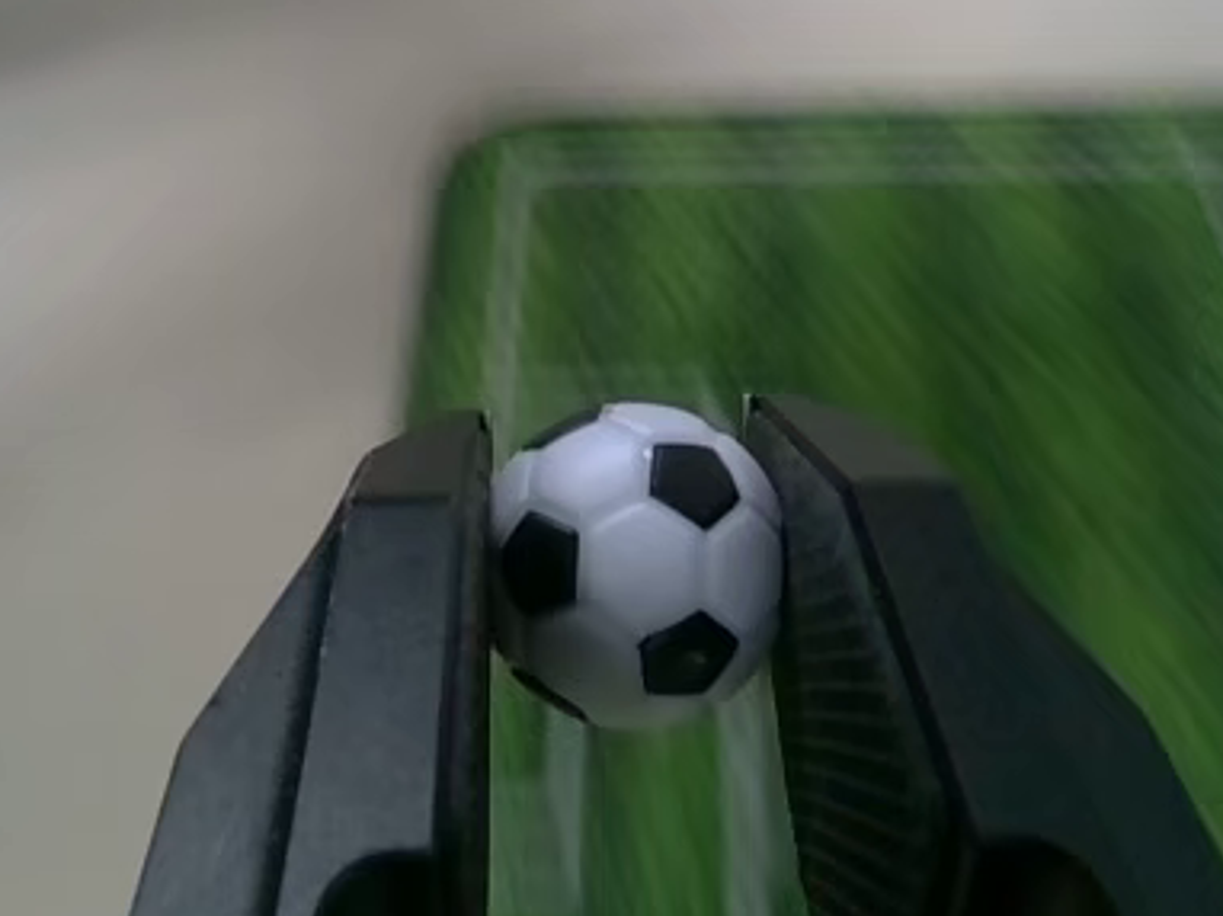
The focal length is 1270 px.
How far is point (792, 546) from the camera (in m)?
0.087
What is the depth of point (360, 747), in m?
0.063
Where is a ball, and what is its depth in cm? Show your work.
Pixel: (641, 562)
Opposite edges: (630, 401), (644, 724)
Size in pixels = √((644 - 630)² + (724 - 401)²) = 323 px
Real size ≈ 2.3 cm
Depth = focal length · real size / size in pixels = 1270 · 2.3 / 323 = 9.0 cm
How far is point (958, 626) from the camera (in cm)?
6.7
